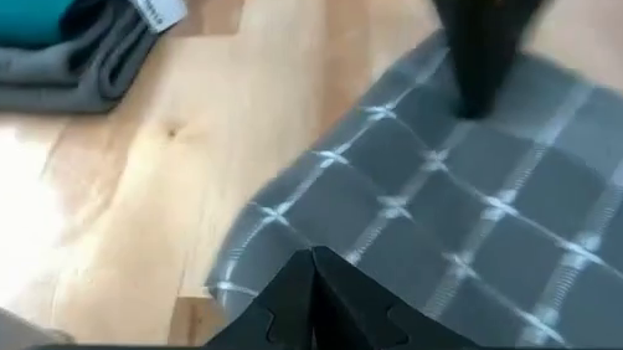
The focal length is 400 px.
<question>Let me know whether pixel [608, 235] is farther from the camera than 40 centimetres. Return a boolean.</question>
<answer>False</answer>
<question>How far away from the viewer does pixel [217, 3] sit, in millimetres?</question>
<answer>294 millimetres.</answer>
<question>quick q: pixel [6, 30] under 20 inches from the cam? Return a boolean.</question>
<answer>True</answer>
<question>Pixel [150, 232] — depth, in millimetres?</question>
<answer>179 millimetres from the camera.</answer>
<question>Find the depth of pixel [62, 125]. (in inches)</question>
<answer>Around 8.8 inches.</answer>
